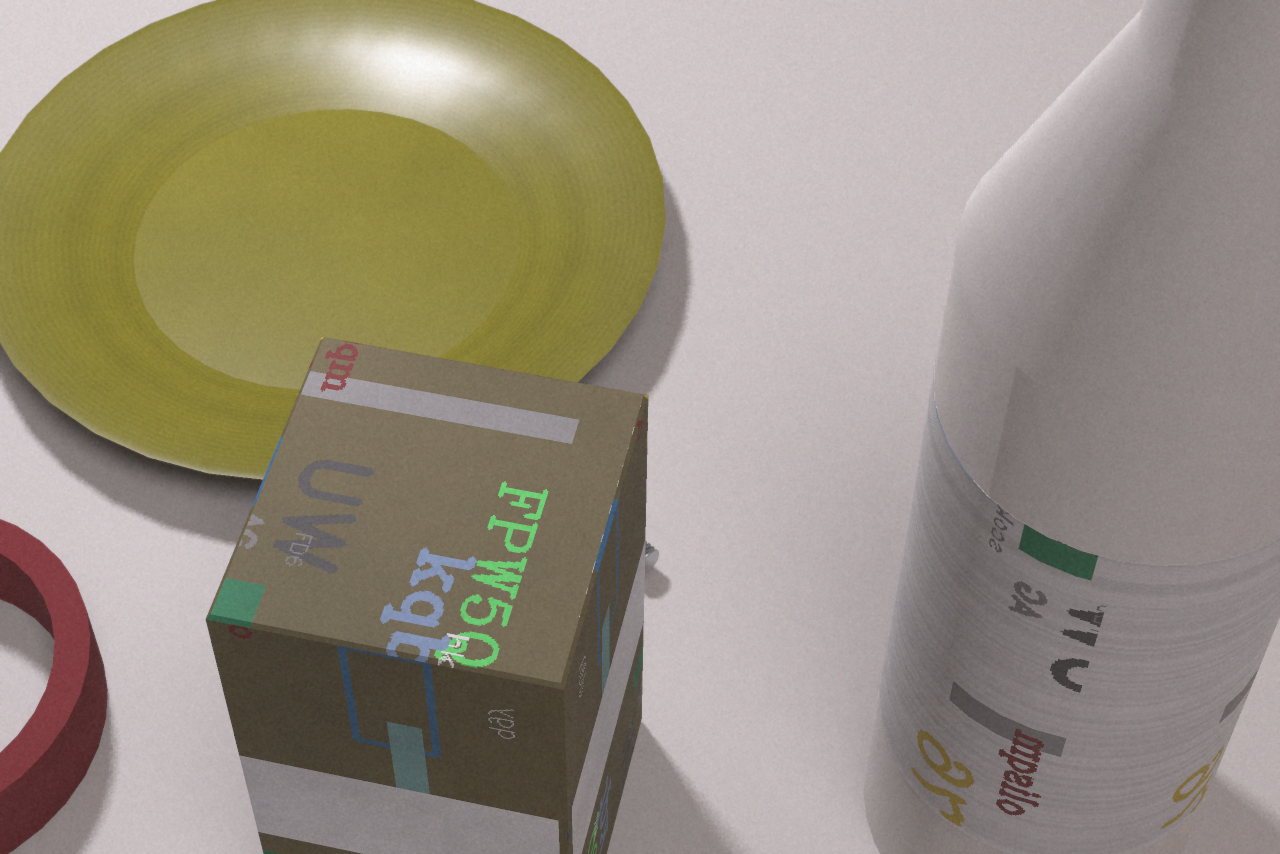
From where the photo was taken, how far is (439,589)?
16.73 inches

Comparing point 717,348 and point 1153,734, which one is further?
point 717,348

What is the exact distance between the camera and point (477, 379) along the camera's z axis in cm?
45.7

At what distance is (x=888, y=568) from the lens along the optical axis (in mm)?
581

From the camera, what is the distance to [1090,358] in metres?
0.371

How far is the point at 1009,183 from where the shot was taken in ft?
1.261

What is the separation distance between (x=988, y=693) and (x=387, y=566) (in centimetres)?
12.0

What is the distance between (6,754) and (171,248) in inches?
6.98

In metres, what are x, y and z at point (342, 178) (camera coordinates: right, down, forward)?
(-0.086, -0.072, 0.661)

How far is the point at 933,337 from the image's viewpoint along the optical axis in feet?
2.068

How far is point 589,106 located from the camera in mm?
664

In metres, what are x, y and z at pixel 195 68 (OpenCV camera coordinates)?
(-0.132, -0.106, 0.677)

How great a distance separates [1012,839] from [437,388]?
154 millimetres

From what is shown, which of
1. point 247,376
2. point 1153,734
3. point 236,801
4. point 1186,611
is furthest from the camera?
point 247,376

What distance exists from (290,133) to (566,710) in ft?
0.986

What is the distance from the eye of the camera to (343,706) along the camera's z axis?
43.5cm

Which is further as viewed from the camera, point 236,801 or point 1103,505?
point 236,801

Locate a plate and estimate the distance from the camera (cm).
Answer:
[315,213], 65.2 cm
